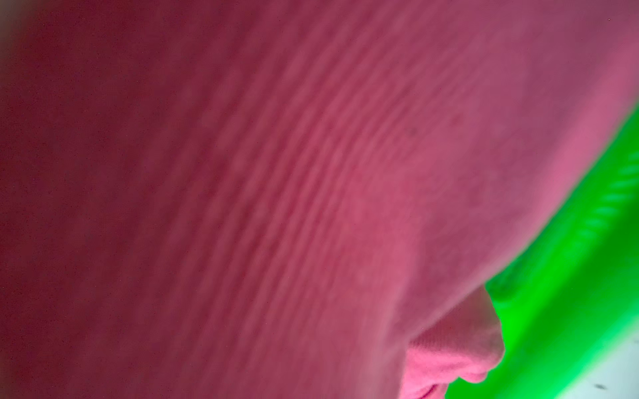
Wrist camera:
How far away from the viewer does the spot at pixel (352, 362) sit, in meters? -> Approximately 0.068 m
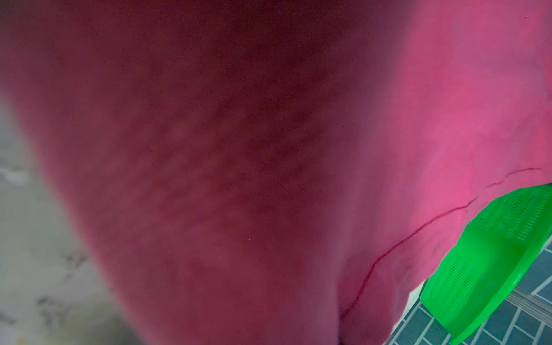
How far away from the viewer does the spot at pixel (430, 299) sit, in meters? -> Approximately 0.440 m
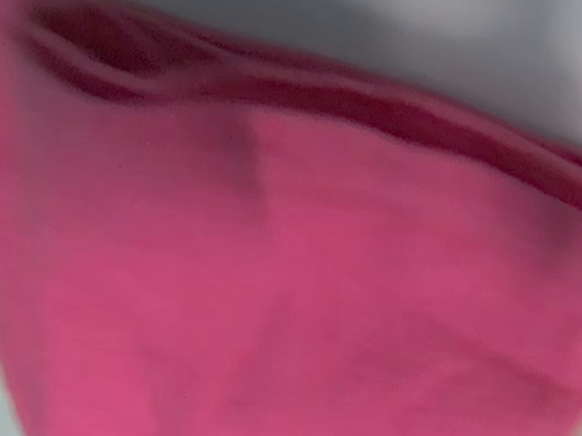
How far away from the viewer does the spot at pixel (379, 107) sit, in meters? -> Approximately 0.136 m
